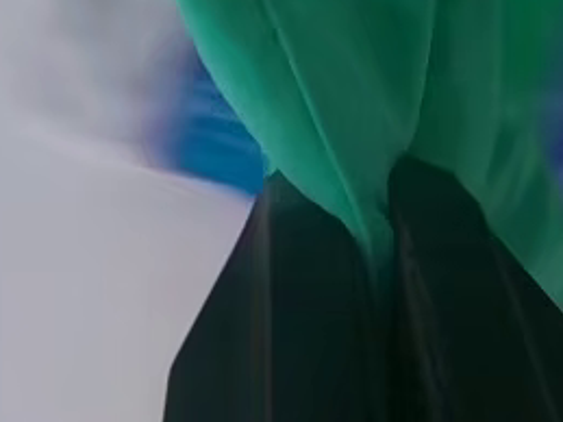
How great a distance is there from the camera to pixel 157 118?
0.428 m

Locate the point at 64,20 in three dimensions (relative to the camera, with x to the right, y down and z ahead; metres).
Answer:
(-0.117, -0.102, 0.451)

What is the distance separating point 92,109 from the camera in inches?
18.14

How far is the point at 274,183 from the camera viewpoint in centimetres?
7.8

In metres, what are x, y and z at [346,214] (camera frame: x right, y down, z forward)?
(0.006, 0.000, 0.076)

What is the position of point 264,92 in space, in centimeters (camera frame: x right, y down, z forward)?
(-0.2, -1.1, 7.9)

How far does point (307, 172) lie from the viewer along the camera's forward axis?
0.255ft

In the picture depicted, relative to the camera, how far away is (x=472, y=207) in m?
0.076

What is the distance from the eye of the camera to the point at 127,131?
455 mm

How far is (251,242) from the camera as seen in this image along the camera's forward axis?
7.4 centimetres

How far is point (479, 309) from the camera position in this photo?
6.8cm

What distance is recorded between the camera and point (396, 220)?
75mm
